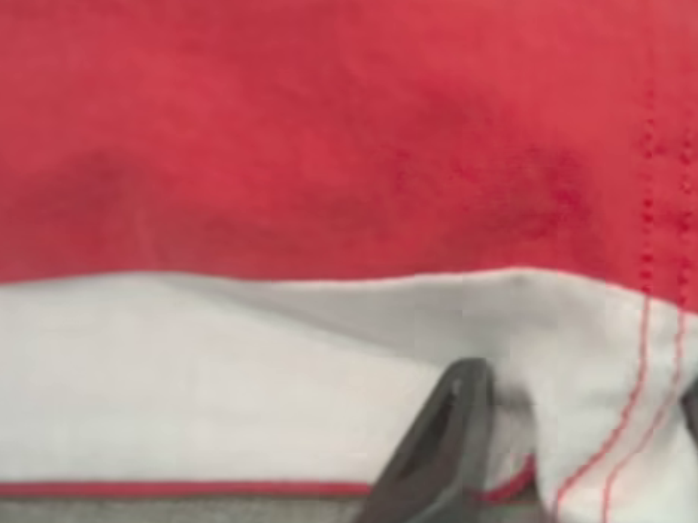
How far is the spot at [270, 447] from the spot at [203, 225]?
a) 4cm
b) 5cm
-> a
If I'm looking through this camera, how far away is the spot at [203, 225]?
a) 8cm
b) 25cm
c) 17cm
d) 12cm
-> d
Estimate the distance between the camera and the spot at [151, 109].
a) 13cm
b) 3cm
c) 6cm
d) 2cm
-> a
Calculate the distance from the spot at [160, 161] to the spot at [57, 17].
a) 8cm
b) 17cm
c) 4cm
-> c
